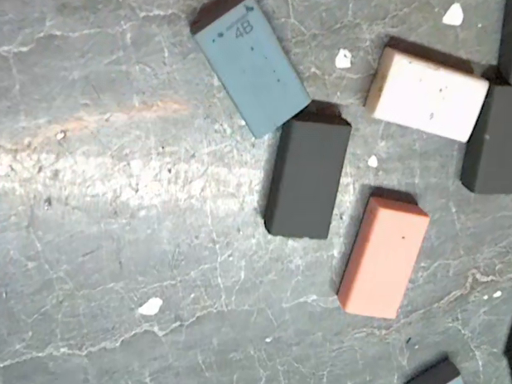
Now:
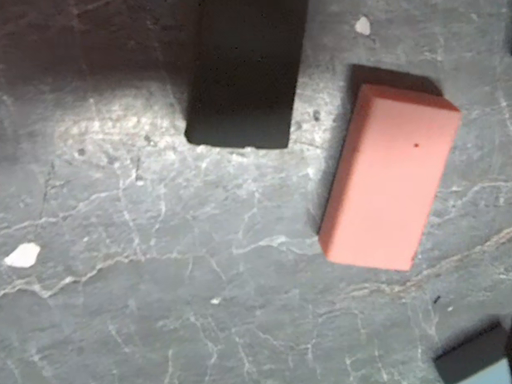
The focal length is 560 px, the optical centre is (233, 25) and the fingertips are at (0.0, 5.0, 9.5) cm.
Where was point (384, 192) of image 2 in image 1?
[382, 266]
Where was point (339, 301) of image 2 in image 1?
[346, 340]
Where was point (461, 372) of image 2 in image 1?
out of view
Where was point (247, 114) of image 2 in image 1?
[306, 217]
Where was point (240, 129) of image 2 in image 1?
[301, 226]
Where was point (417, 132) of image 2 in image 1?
[404, 228]
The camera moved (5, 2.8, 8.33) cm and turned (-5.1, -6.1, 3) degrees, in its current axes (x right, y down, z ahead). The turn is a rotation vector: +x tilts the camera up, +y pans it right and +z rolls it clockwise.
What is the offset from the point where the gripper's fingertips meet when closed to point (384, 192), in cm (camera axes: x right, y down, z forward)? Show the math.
Same point in image 1: (382, 266)
Lens distortion: small
With the camera's turn undone = (382, 266) rotated by (5.1, 6.1, -3) degrees = (453, 207)
Shift in x = 453 - 384 = 69 px
Pixels from centre = 453 - 233 = 220 px
Depth = (focal length * move right - pixels from centre * move ahead) / shift = (560 * 5 - 220 * 8.33) / 69 = (2800 - 1832.6) / 69 = 967.4 / 69 = 14.0 cm
Right of the camera ≈ 3.8 cm
Down from the camera ≈ 3.9 cm
Offset = (right, down, depth) - fingertips = (3.8, 3.9, 14.0) - (0.0, 5.0, 9.5) = (3.8, -1.1, 4.5) cm
Between the fingers? no
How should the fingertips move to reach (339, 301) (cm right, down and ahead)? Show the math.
Same point in image 1: (346, 340)
Lens distortion: small
With the camera's turn undone = (346, 340) rotated by (5.1, 6.1, -3) degrees = (418, 277)
Shift in x = 418 - 339 = 79 px
Pixels from centre = 418 - 233 = 185 px
Depth = (focal length * move right - pixels from centre * move ahead) / shift = (560 * 5 - 185 * 8.33) / 79 = (2800 - 1541.05) / 79 = 1258.95 / 79 = 15.9 cm
Right of the camera ≈ 3.0 cm
Down from the camera ≈ 7.4 cm
Offset = (right, down, depth) - fingertips = (3.0, 7.4, 15.9) - (0.0, 5.0, 9.5) = (3.0, 2.4, 6.4) cm
Between the fingers? no
